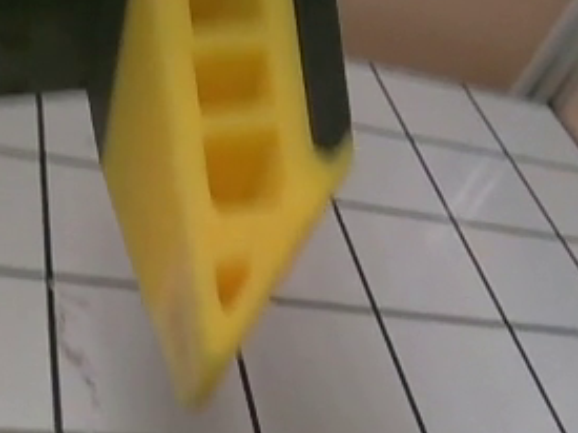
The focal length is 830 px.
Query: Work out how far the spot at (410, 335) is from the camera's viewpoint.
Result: Around 50.8 centimetres.
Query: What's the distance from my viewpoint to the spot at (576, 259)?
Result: The camera is 65.5 centimetres from the spot at (576, 259).
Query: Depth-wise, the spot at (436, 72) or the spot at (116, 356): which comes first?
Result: The nearer one is the spot at (116, 356).
